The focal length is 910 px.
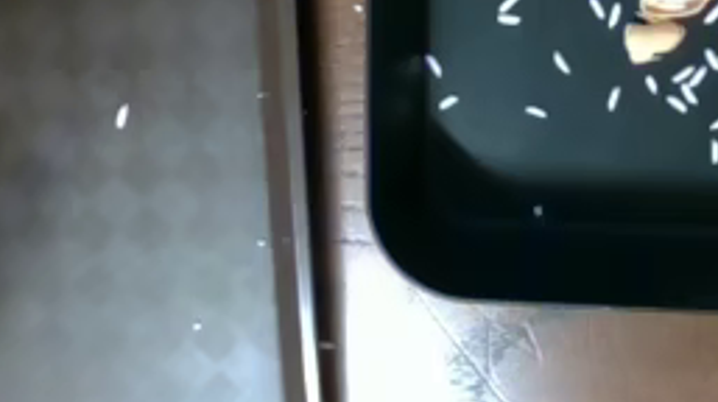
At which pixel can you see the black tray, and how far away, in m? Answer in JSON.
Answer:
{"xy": [657, 258], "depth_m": 0.246}

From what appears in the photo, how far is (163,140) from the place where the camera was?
268mm

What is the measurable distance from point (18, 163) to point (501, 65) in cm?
14.6

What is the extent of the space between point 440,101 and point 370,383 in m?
0.089

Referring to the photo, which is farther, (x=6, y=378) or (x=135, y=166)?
(x=6, y=378)

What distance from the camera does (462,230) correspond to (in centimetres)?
25.7

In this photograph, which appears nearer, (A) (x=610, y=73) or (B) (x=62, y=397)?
(A) (x=610, y=73)

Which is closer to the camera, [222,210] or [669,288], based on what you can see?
[669,288]

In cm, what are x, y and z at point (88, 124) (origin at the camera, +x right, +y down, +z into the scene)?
(-7.8, -2.2, 27.1)

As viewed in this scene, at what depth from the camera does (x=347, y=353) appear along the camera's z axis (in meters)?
0.276

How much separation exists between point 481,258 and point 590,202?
34mm

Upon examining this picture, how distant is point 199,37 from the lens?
25.9 centimetres

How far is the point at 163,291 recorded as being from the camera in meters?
0.279

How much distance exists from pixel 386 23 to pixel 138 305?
11.6 cm

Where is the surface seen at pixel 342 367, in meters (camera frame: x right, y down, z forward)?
(-0.004, 0.051, 0.277)

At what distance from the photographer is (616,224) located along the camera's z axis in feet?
0.820

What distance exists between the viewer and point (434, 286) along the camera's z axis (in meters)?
0.229

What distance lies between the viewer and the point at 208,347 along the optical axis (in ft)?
0.920
